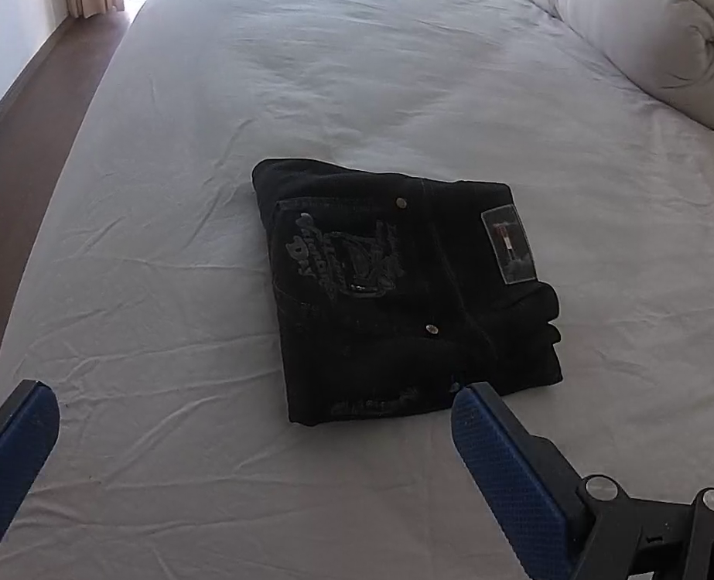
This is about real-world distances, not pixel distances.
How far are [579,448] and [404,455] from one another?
0.181 metres

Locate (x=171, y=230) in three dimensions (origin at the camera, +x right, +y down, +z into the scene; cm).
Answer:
(-18.4, -5.8, 44.6)

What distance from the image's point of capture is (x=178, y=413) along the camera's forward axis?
1.130 ft

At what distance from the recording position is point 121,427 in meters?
0.325

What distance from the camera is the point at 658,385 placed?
1.556 ft

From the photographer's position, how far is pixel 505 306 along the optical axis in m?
0.432

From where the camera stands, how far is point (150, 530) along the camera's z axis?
29.0cm

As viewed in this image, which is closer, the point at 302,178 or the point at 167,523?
the point at 167,523

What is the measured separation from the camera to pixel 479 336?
0.414m

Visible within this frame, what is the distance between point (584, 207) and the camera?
636mm

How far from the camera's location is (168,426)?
337 mm

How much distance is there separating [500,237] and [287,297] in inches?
8.80

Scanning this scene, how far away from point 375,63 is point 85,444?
712 mm

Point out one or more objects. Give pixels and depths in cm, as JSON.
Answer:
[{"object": "pants", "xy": [405, 289], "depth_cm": 41.4}]

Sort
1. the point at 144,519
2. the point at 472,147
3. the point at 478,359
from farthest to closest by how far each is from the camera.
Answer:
the point at 472,147 > the point at 478,359 > the point at 144,519

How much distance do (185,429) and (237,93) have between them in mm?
472

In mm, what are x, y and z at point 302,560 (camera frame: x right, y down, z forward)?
(-30, 198, 307)

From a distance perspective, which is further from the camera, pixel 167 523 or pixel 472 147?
pixel 472 147
